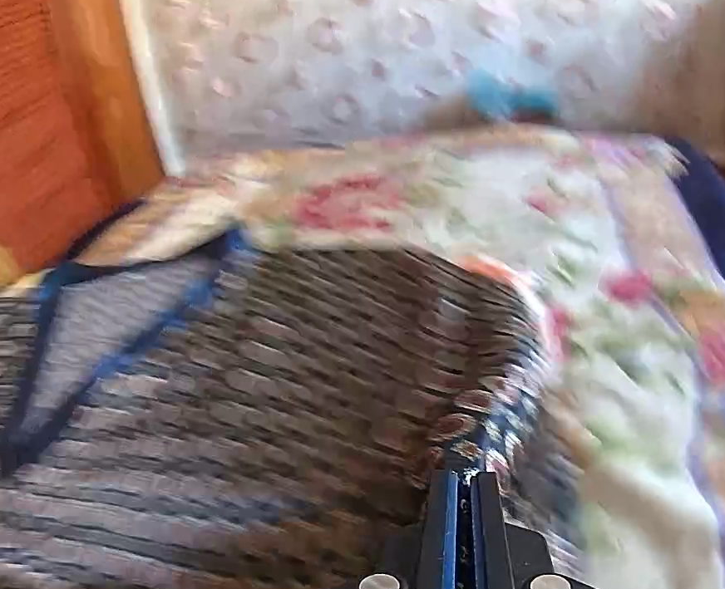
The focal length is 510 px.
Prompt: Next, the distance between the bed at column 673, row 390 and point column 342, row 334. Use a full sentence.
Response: The distance of the bed at column 673, row 390 from point column 342, row 334 is about 44.0 cm.

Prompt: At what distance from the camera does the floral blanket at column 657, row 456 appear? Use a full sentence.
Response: The floral blanket at column 657, row 456 lies at roughly 46.2 cm from the camera.

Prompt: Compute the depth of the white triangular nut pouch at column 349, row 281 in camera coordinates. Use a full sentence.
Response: I don't see any white triangular nut pouch in this image.

